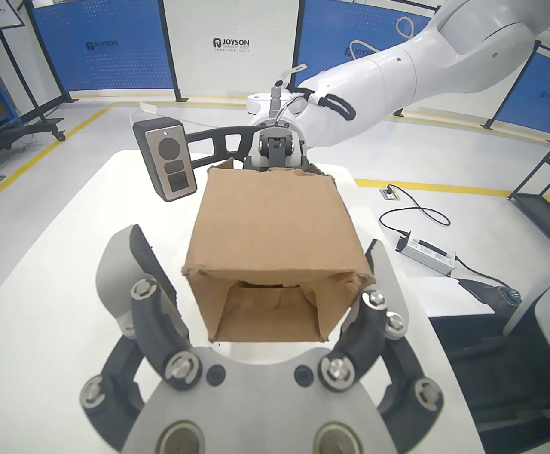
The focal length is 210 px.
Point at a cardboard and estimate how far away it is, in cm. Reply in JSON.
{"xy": [276, 265], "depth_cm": 8.4}
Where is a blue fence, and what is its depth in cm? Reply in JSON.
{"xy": [100, 44], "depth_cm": 208.0}
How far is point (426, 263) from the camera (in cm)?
105.7
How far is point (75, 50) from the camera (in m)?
2.093
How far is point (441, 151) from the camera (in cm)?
200.6
